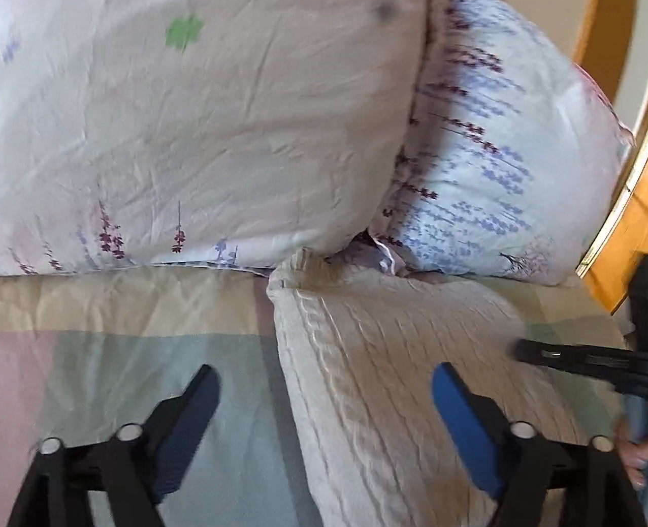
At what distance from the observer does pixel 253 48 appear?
152 mm

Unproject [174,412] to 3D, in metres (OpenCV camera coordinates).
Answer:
(-0.044, 0.043, 0.077)

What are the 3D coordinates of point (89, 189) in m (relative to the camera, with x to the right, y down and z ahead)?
(-0.162, -0.056, 0.168)

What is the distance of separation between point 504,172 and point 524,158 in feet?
0.11

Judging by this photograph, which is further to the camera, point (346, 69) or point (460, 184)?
point (460, 184)

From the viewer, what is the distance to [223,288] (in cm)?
26.6

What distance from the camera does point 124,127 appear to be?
153 mm

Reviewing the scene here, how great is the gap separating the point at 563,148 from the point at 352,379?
36.7cm

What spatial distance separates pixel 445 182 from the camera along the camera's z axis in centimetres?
31.4

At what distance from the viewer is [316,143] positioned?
0.22 metres

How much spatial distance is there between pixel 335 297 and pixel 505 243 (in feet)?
0.83

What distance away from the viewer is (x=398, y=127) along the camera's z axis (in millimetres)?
247

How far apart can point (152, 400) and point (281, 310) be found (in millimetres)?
116

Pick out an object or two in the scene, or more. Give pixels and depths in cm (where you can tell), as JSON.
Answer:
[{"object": "cream cable-knit sweater", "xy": [390, 413]}, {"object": "pastel checked bedsheet", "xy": [90, 373], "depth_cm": 16.8}]

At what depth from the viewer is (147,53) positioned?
0.13m

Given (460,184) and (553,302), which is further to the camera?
(553,302)

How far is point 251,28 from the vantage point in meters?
0.14

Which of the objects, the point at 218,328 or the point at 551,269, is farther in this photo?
the point at 551,269
